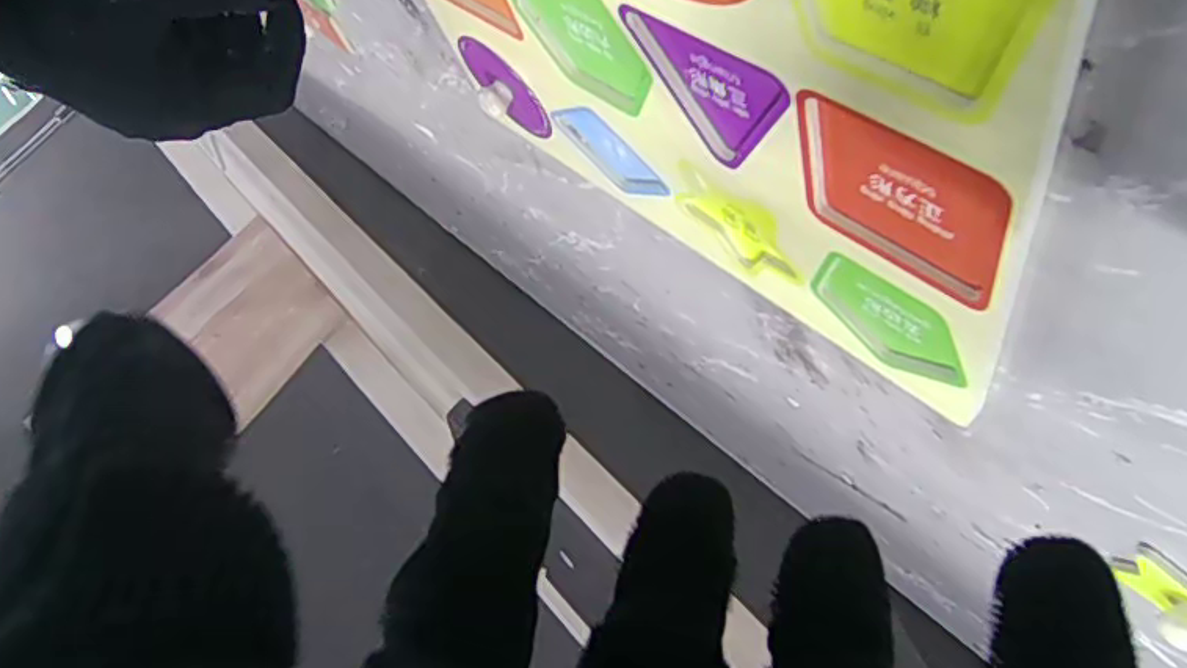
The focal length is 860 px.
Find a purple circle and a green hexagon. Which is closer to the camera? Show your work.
Purple circle: pixel (493, 71), depth ≈ 29.1 cm
Green hexagon: pixel (562, 8), depth ≈ 22.4 cm
Compare the depths: 22.4 < 29.1
Closer: green hexagon
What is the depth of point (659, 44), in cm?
20.4
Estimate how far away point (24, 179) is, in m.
1.04
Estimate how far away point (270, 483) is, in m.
0.74
